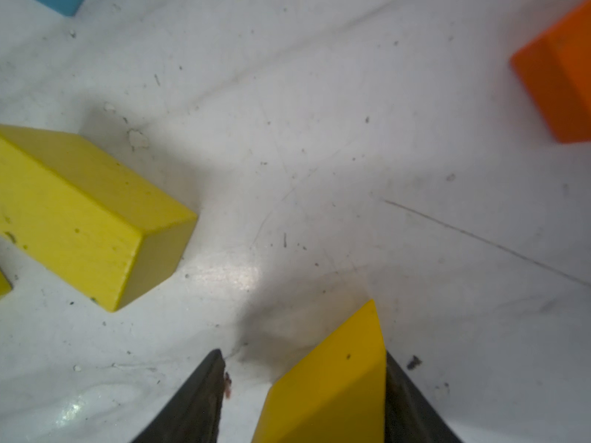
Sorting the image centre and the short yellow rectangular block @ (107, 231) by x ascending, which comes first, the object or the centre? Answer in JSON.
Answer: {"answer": "the object"}
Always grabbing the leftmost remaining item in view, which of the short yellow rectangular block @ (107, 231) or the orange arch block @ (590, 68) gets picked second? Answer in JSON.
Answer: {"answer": "the orange arch block"}
